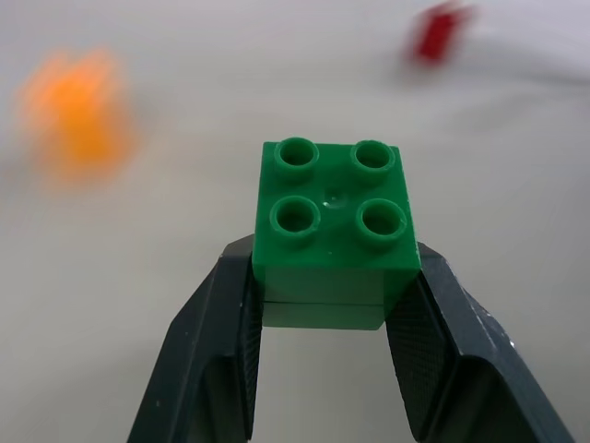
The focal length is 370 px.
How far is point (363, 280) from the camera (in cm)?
7.3
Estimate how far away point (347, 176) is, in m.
0.08
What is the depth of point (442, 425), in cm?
6.6
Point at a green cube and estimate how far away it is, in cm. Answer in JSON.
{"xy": [336, 258], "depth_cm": 7.0}
